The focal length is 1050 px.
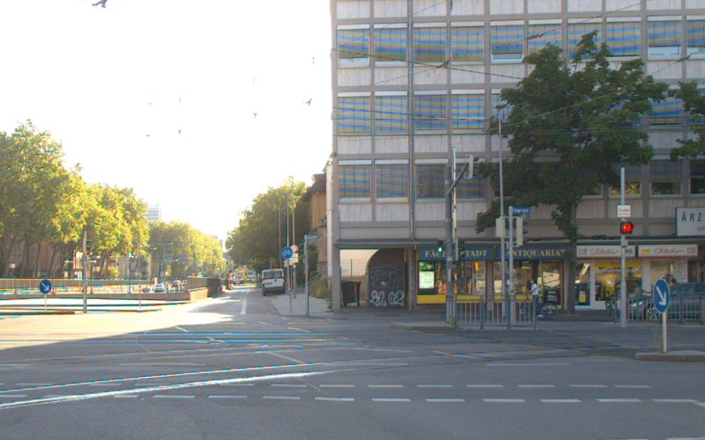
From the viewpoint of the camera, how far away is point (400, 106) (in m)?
50.2

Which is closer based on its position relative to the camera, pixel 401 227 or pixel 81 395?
pixel 81 395

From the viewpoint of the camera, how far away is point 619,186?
4762 cm

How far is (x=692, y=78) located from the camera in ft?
166

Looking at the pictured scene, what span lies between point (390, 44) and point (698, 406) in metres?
39.1

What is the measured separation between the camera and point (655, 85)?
165ft

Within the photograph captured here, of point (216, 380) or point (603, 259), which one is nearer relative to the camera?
point (216, 380)

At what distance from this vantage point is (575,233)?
50.0 m

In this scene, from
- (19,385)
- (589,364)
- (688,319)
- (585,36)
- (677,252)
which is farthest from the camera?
(677,252)

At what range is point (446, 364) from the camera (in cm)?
1823

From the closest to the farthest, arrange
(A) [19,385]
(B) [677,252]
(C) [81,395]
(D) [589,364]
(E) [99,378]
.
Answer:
(C) [81,395] → (A) [19,385] → (E) [99,378] → (D) [589,364] → (B) [677,252]

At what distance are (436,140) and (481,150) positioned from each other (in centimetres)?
218

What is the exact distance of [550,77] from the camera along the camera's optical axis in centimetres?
4446

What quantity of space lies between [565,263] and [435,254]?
6402mm

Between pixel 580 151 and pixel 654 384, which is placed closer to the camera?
pixel 654 384

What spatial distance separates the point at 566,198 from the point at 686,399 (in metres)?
32.7

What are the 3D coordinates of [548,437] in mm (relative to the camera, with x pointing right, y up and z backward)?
(1896, -2021, -10296)

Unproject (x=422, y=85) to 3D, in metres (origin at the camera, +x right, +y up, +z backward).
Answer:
(3.25, 6.07, -50.38)

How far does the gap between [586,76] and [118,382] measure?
32169 mm

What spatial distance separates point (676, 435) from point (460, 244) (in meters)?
38.0

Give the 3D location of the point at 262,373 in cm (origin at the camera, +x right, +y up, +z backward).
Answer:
(-141, -232, -1641)

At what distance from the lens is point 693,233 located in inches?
1903

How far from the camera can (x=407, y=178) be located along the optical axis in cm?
5010
